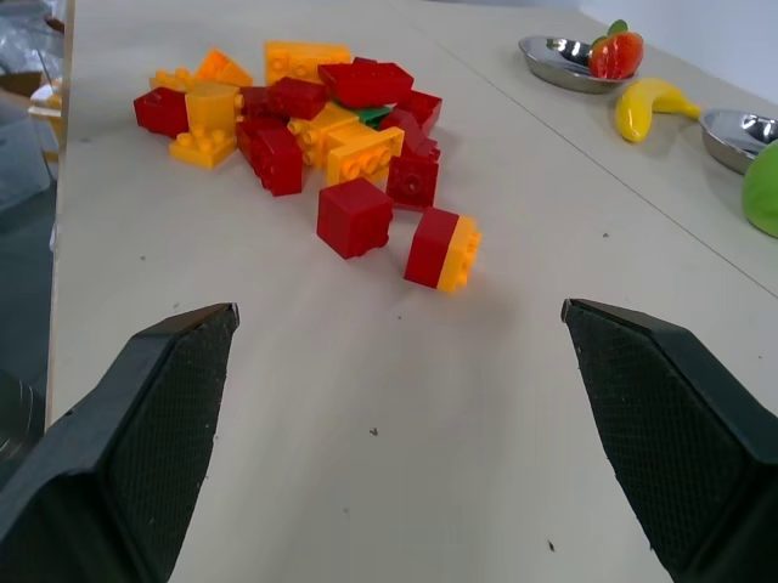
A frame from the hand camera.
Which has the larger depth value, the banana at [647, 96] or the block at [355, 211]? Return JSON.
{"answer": "banana"}
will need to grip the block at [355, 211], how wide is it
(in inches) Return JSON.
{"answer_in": 1.6}
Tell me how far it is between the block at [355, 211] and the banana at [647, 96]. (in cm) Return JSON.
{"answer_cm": 40.4}
